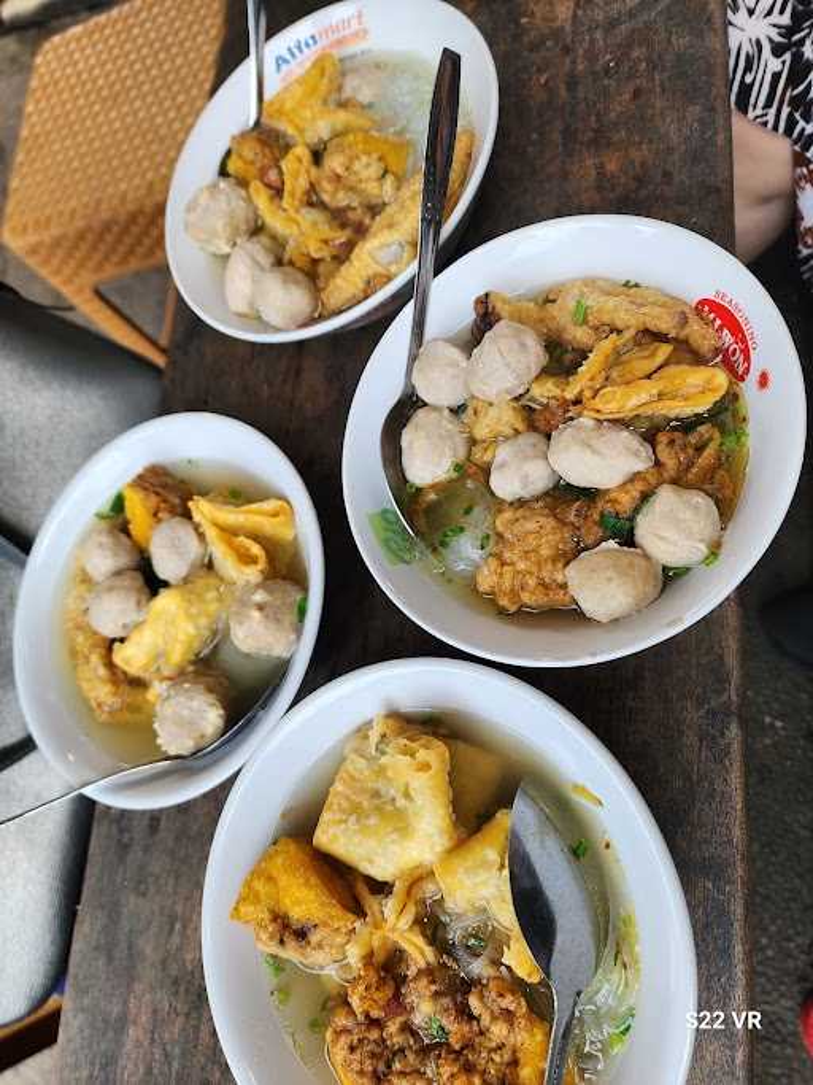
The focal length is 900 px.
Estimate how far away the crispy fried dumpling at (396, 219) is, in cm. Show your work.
Opposite edges: (469, 129), (326, 316)
Actual size: about 11.9 cm
Size in pixels = sqrt((469 - 326)^2 + (316 - 129)^2) = 235 px
Depth = focal length * actual size / size in pixels = 900 * 11.9 / 235 = 45.6 cm
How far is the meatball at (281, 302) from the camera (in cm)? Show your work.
Opposite edges: (253, 298), (317, 298)
Actual size: about 3.3 cm
Size in pixels = 317 - 253 = 64 px
Depth = focal length * actual size / size in pixels = 900 * 3.3 / 64 = 46.4 cm
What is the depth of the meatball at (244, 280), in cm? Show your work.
Opposite edges: (261, 234), (236, 315)
Actual size: about 4.5 cm
Size in pixels = sqrt((261 - 236)^2 + (315 - 234)^2) = 85 px
Depth = focal length * actual size / size in pixels = 900 * 4.5 / 85 = 47.6 cm
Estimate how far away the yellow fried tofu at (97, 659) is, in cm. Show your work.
Opposite edges: (71, 579), (148, 722)
Actual size: about 8.8 cm
Size in pixels = sqrt((148 - 71)^2 + (722 - 579)^2) = 162 px
Depth = focal length * actual size / size in pixels = 900 * 8.8 / 162 = 48.9 cm
